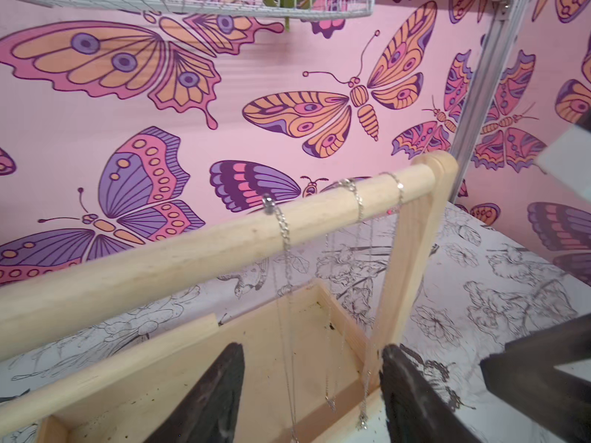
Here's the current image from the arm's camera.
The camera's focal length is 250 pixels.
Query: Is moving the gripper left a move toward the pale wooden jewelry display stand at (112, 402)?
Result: Yes
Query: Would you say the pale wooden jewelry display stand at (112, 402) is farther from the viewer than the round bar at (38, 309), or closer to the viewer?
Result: Farther
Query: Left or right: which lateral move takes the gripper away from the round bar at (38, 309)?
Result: Right
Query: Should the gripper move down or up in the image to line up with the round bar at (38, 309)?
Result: Up
